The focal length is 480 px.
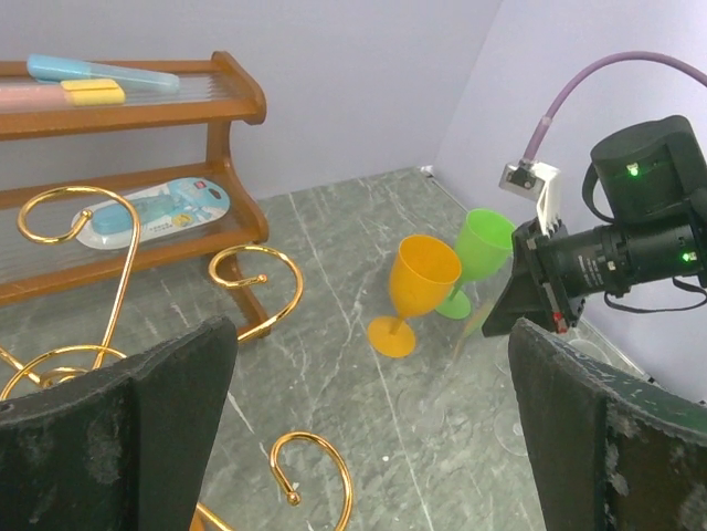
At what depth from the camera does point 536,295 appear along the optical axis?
432 mm

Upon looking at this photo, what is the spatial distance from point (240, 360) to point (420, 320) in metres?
0.279

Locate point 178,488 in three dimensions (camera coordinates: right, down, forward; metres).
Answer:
(-0.040, 0.052, 0.113)

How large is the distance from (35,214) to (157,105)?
7.13 inches

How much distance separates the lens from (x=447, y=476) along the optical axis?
1.869ft

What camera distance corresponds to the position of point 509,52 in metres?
0.866

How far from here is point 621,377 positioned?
9.2cm

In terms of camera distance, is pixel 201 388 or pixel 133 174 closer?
pixel 201 388

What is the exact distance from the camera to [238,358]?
0.617m

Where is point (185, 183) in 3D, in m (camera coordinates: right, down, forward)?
(-0.200, -0.098, 0.584)

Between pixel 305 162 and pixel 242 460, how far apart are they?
516 mm

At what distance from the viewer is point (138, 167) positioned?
1.929ft

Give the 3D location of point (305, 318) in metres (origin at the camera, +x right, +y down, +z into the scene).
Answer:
(-0.067, 0.075, 0.688)

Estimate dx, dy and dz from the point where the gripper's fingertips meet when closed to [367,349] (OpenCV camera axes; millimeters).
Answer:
(15, 100, 526)

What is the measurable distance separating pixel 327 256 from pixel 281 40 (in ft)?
1.067

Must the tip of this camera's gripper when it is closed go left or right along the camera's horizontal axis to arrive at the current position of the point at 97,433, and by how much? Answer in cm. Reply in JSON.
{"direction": "left", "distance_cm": 4.8}

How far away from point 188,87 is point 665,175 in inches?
17.03

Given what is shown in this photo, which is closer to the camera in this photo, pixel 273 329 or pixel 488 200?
pixel 273 329

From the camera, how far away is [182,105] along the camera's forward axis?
45.7cm

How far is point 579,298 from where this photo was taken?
16.45 inches

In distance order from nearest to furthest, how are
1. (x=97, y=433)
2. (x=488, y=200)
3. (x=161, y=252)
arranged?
(x=97, y=433), (x=161, y=252), (x=488, y=200)

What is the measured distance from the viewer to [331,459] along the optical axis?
1.811ft

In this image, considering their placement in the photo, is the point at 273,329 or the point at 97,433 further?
the point at 273,329

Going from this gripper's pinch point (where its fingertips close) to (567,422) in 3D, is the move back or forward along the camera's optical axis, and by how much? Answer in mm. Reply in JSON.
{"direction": "back", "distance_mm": 53}

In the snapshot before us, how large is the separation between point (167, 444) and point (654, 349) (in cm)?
90.6

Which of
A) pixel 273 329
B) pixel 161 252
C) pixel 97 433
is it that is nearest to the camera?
pixel 97 433

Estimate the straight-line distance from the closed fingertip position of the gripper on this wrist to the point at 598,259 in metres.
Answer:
0.308
